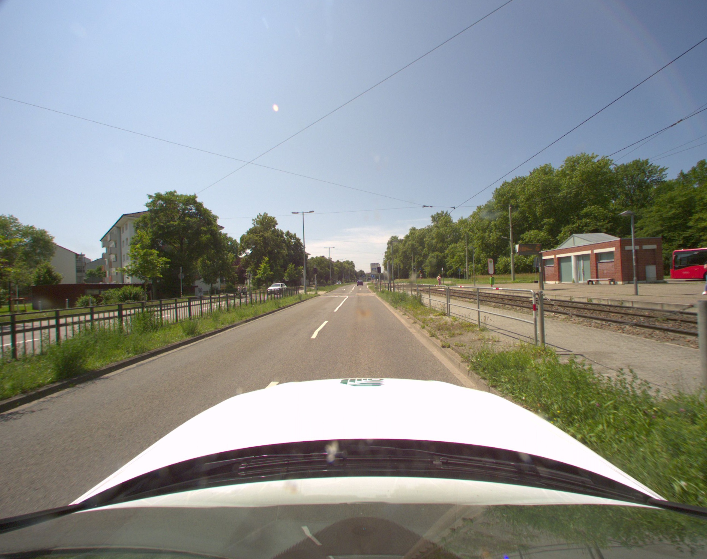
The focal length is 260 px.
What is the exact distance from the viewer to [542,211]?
52227 millimetres

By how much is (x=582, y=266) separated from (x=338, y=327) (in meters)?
24.6

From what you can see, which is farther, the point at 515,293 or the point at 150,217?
the point at 150,217

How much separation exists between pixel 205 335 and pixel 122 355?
2.32m

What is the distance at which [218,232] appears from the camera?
118 feet

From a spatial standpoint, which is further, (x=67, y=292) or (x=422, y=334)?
(x=67, y=292)

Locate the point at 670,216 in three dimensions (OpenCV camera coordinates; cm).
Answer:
(4275, -824, 3626)

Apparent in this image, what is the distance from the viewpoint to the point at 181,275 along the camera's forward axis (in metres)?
26.5

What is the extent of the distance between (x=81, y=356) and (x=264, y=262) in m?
53.9

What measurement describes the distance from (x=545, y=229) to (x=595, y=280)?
3815 centimetres

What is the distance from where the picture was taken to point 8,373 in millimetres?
3443

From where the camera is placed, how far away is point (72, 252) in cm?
6869

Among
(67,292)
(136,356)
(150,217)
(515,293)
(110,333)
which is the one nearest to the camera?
(136,356)

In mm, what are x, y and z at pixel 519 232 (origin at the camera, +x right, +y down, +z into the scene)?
(36257, -10043, 59548)

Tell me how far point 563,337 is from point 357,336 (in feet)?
14.4

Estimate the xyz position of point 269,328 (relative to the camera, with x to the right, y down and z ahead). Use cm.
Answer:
(-291, 161, 861)

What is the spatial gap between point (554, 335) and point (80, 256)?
109 meters

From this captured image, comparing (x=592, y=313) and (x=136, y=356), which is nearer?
(x=136, y=356)

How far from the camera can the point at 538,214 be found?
184 feet

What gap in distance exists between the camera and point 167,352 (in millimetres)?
5721

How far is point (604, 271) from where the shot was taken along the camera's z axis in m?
20.6

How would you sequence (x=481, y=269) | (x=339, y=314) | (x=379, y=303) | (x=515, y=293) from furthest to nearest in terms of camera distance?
(x=481, y=269) → (x=515, y=293) → (x=379, y=303) → (x=339, y=314)

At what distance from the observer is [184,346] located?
6.21 metres
